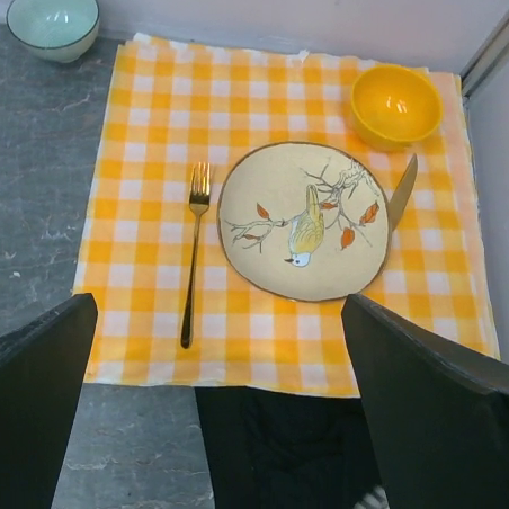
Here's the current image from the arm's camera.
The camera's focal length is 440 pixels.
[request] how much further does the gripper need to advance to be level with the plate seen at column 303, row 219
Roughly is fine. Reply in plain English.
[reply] Only counting the approach direction, the plate seen at column 303, row 219 is forward of the fingertip plane by 26 centimetres.
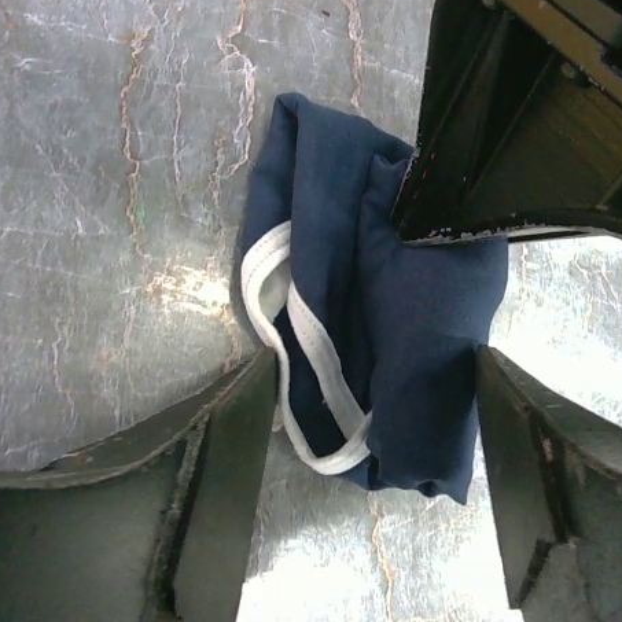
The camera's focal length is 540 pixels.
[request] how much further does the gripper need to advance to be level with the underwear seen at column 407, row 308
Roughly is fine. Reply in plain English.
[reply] Only counting the approach direction, the underwear seen at column 407, row 308 is forward of the fingertip plane by 1 centimetre.
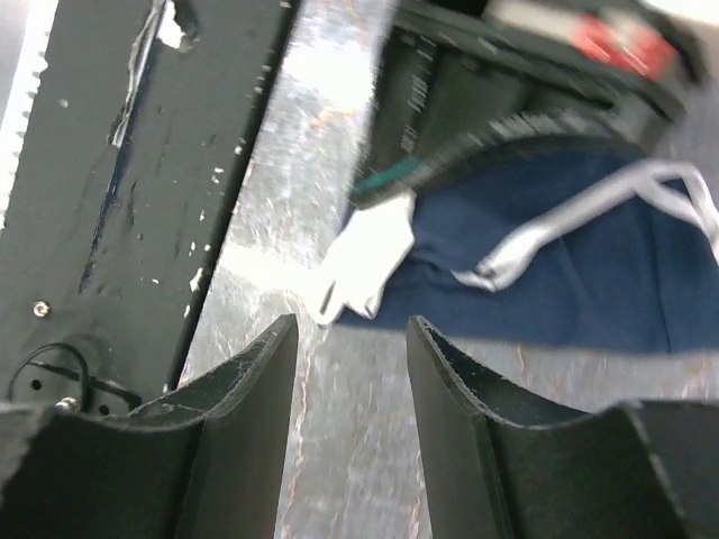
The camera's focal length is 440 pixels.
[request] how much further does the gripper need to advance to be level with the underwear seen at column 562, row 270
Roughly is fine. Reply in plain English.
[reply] Only counting the approach direction, the underwear seen at column 562, row 270 is forward of the fingertip plane by 6 centimetres.
